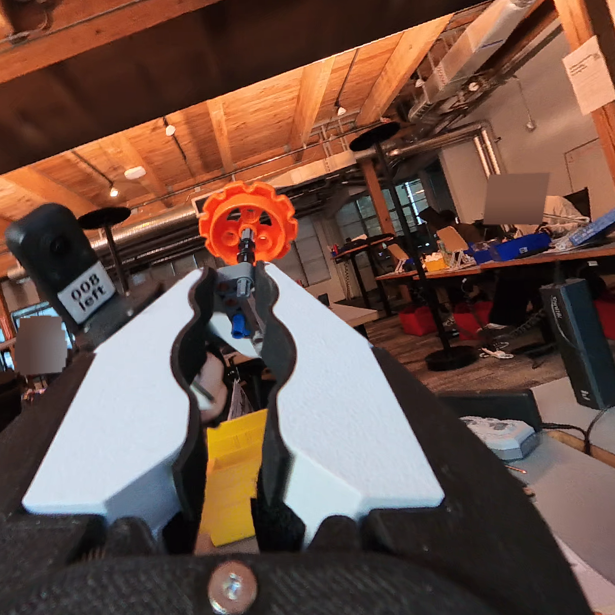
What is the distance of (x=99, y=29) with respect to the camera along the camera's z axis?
2579 mm

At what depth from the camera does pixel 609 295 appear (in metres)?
3.063

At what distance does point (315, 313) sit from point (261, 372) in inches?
79.46

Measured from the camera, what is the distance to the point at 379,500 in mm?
67

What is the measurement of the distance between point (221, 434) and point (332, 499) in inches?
27.47

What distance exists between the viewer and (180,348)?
93 millimetres

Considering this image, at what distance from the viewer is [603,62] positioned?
301.2cm

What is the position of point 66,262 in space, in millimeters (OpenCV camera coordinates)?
(-163, -30, 250)

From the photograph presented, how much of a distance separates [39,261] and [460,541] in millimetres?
264

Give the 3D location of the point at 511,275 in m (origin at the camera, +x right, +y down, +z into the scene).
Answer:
(1.258, -0.208, 2.889)

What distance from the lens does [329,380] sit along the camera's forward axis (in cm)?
8.8

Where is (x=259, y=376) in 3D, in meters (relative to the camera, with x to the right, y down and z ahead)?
(-0.269, 0.358, 2.099)

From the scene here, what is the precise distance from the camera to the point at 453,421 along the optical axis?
3.26 inches

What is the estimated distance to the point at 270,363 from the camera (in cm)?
11.0

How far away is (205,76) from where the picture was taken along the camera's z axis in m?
2.863
